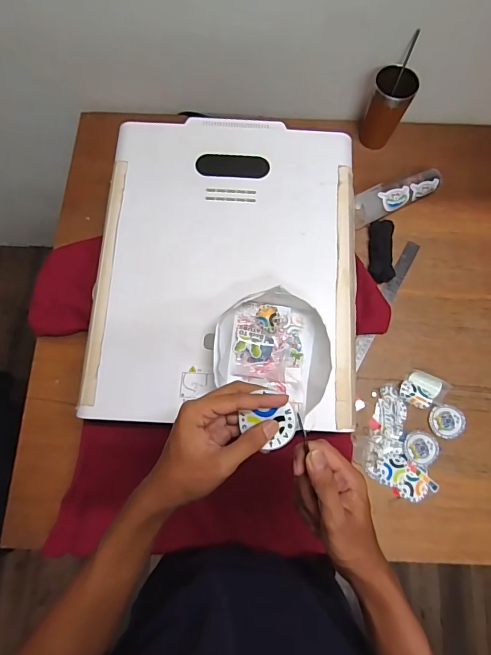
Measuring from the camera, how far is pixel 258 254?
0.623 meters

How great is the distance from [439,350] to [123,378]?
1.913 ft

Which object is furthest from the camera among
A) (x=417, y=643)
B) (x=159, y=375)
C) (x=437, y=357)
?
(x=437, y=357)

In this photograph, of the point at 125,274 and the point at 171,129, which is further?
the point at 171,129

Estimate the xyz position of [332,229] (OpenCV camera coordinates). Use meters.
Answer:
(0.139, -0.156, 0.633)

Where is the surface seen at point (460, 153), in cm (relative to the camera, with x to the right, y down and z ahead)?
(47.9, -38.7, 88.1)

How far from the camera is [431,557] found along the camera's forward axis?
0.678m

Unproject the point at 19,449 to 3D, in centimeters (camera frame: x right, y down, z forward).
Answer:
(-39.8, 21.5, 69.8)

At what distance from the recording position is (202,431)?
0.371 meters

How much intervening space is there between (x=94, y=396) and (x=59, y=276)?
0.309m

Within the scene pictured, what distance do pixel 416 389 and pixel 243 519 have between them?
0.386m

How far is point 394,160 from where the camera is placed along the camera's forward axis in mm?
919

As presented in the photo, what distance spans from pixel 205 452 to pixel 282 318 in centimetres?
27.9

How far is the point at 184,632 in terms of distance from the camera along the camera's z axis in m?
0.342

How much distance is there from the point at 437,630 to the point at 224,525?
1155mm

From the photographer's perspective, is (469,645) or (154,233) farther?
(469,645)

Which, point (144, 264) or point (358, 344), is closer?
point (144, 264)

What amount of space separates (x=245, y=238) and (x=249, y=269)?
0.052 meters

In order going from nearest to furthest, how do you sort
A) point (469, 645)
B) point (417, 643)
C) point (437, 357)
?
point (417, 643) < point (437, 357) < point (469, 645)

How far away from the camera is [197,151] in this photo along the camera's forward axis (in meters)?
0.673

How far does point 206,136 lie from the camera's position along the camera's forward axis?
684 mm

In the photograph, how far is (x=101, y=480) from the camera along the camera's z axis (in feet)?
2.169

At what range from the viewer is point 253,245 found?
24.68 inches
